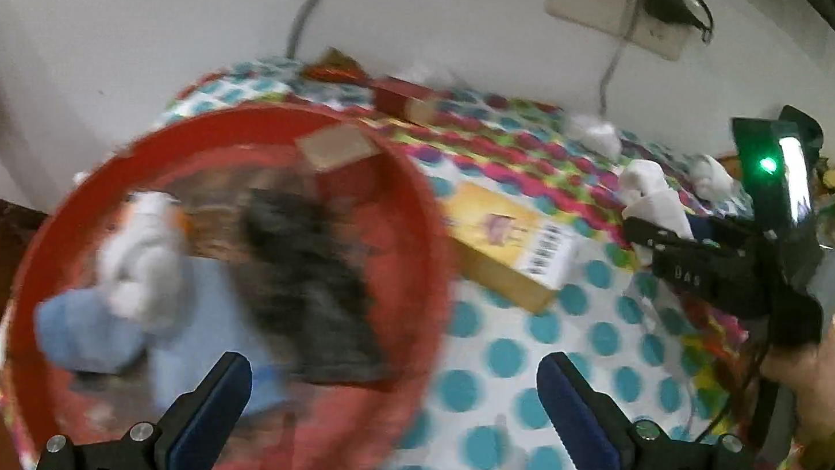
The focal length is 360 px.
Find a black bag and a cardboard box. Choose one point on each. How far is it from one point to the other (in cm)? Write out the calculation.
Black bag: pixel (310, 279), depth ≈ 17.4 cm
Cardboard box: pixel (339, 146), depth ≈ 22.5 cm
Difference across the image ≈ 8.4 cm
Depth difference = 22.5 − 17.4 = 5.1 cm
Distance = √(difference across the image² + depth difference²) = √(8.4² + 5.1²) = 9.8 cm
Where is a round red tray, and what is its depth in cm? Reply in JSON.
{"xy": [431, 233], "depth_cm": 19.4}
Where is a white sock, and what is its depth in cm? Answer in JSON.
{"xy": [146, 262], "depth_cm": 13.3}
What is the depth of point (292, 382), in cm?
17.4
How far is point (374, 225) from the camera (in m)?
0.243
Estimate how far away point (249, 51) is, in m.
0.384
